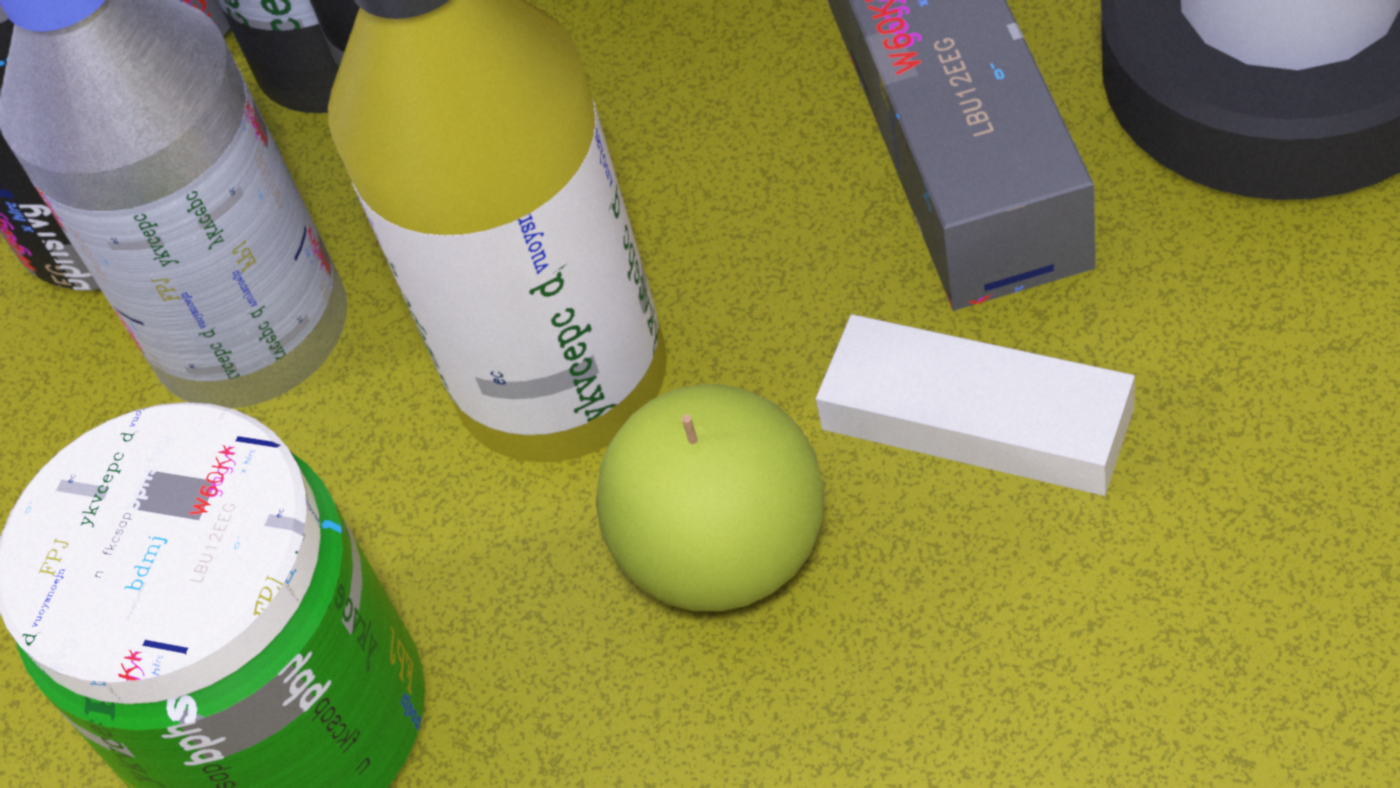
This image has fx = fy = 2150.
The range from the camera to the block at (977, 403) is 0.596 m.
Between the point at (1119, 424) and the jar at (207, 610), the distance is 0.249 m.
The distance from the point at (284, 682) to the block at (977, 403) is 0.206 m.
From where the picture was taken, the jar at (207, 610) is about 0.494 m away.
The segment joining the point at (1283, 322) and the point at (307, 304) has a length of 0.286 m.
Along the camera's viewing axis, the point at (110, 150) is 0.565 m out.
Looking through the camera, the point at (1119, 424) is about 0.587 m away.
